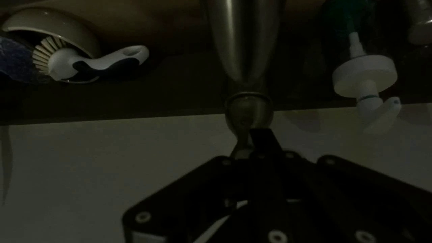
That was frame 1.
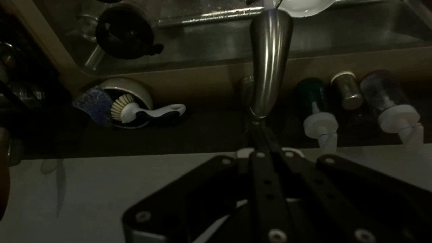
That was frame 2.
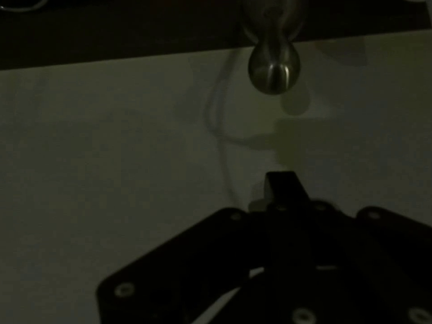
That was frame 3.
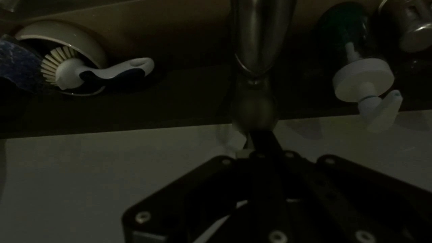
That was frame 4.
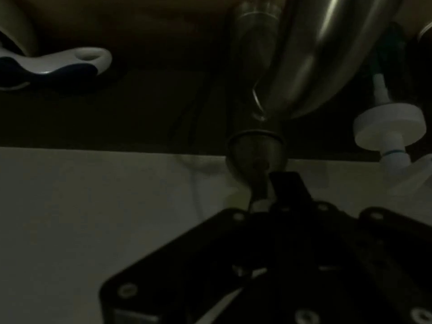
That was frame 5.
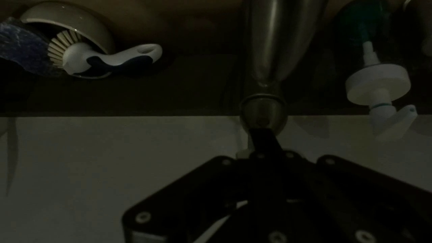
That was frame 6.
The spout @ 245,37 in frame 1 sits eleven centimetres from the camera.
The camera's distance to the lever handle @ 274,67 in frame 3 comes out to eighteen centimetres.
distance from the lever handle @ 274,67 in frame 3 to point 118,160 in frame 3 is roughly twenty-two centimetres
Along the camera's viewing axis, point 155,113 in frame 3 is thirty-five centimetres out.
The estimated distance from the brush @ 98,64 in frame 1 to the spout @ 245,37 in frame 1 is thirty-one centimetres.
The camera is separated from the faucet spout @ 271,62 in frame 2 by twenty-eight centimetres.
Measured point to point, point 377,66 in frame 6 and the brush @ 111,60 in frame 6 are thirty-three centimetres apart.
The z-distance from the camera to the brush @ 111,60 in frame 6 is thirty-five centimetres.
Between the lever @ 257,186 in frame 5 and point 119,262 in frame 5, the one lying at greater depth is point 119,262 in frame 5.
